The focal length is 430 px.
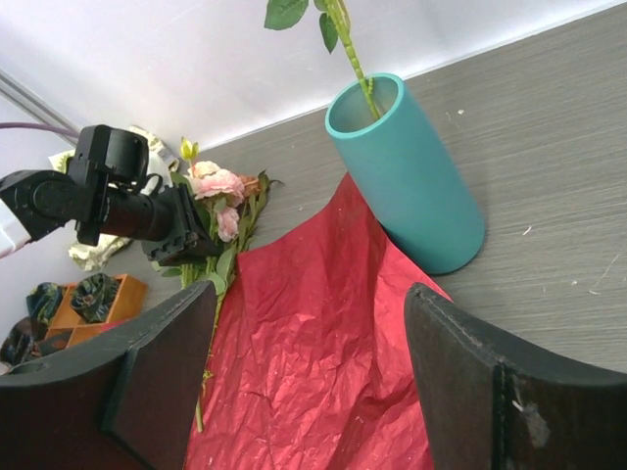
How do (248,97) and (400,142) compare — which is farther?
(248,97)

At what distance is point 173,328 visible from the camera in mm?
108

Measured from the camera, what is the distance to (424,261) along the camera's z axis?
17.27 inches

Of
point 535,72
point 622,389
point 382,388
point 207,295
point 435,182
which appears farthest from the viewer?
point 535,72

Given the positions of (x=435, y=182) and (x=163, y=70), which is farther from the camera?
(x=163, y=70)

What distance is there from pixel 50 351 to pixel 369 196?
60.6 cm

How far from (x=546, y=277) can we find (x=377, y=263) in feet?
0.531

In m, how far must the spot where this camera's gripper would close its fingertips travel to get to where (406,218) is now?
0.253

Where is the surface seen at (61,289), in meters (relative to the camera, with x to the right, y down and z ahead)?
(-0.475, 0.103, 0.793)

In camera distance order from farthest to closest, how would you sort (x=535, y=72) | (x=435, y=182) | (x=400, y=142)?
(x=535, y=72)
(x=435, y=182)
(x=400, y=142)

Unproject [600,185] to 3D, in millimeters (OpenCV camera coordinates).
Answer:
(289, -50, 422)

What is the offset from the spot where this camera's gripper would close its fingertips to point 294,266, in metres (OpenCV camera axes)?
(-0.023, 0.023, 0.428)

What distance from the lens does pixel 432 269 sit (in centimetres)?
44.9

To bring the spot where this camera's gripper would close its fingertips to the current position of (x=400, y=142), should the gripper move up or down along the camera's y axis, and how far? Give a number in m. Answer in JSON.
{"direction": "up", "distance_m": 0.091}

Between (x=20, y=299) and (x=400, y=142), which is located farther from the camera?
(x=20, y=299)

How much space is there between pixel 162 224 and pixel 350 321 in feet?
0.871

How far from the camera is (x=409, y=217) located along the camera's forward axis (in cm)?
38.3

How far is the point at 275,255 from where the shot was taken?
610 millimetres

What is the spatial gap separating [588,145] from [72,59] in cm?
82.6

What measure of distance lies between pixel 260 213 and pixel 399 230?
32.9 cm

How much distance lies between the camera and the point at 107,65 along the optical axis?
0.764 metres

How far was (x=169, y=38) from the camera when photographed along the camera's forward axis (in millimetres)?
697

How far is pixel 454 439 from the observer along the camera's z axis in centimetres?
9.7

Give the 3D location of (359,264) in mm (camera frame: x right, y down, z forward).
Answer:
(54, 35, 498)

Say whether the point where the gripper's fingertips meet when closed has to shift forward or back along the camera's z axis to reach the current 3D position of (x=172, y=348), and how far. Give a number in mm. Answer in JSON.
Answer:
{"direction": "back", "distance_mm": 42}

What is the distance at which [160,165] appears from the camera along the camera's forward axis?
57.4 cm

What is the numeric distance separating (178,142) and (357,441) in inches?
28.92
